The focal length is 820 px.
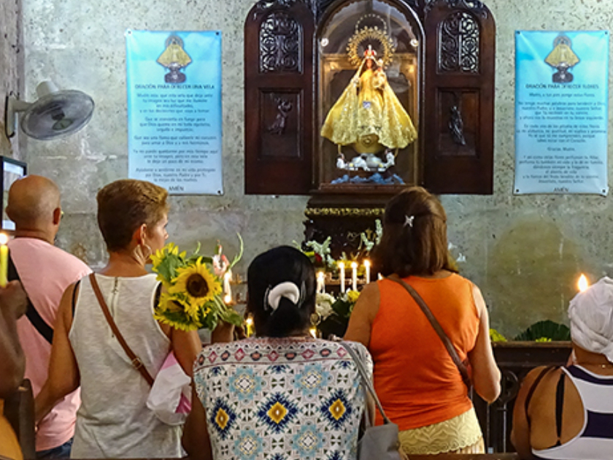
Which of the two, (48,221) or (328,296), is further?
(328,296)

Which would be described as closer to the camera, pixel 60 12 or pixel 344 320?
pixel 344 320

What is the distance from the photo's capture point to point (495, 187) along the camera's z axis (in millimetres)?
7693

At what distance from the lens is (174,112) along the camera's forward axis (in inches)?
305

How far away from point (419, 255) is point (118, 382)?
3.43ft

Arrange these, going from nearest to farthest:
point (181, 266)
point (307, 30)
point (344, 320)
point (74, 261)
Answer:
point (181, 266) → point (74, 261) → point (344, 320) → point (307, 30)

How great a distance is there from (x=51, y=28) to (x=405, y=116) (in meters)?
3.43

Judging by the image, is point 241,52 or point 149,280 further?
point 241,52

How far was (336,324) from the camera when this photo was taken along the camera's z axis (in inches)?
150

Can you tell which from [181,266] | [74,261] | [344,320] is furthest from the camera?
[344,320]

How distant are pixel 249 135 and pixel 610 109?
11.1 ft

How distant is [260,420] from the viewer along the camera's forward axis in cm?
208

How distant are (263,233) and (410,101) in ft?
6.08

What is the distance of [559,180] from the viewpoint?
7.54 meters

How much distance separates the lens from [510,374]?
12.2ft

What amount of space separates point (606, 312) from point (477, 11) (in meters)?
5.18

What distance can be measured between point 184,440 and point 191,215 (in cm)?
569

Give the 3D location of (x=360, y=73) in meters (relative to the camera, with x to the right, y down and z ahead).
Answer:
(0.47, -1.38, 7.18)

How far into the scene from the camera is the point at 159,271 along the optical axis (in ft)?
8.30

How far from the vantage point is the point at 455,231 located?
767 centimetres

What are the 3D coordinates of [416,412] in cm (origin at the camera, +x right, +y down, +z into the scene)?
(36, 60, 267)

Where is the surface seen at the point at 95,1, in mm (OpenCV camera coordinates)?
(-1971, -2140, 7796)

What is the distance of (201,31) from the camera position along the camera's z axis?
7734 mm
